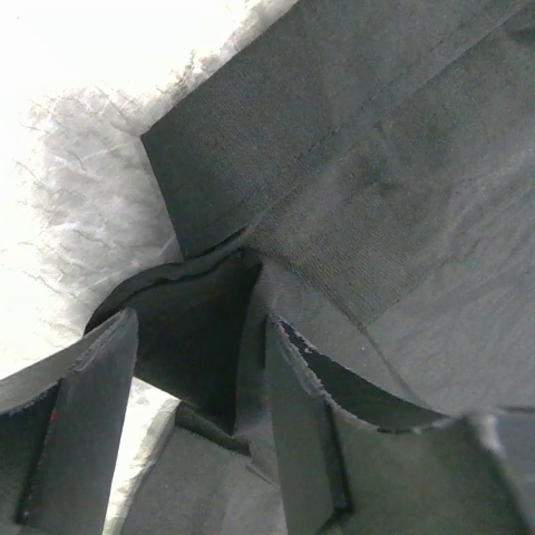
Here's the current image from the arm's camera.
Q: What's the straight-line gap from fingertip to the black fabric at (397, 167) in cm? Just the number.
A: 10.3
